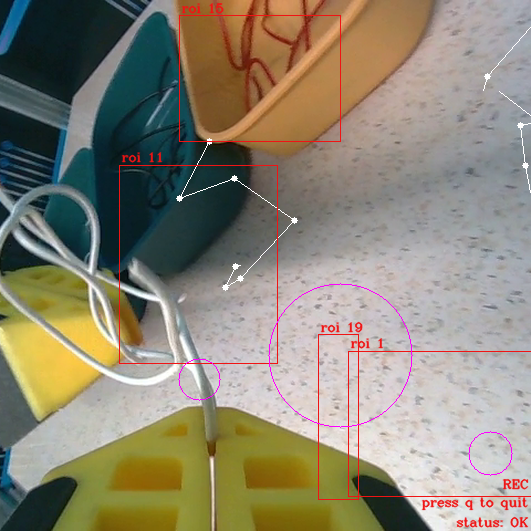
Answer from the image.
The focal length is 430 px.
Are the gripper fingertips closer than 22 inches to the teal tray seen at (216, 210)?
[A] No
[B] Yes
B
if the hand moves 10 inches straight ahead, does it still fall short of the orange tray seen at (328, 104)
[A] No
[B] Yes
A
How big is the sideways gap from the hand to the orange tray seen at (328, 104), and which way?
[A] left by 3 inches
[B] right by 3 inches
B
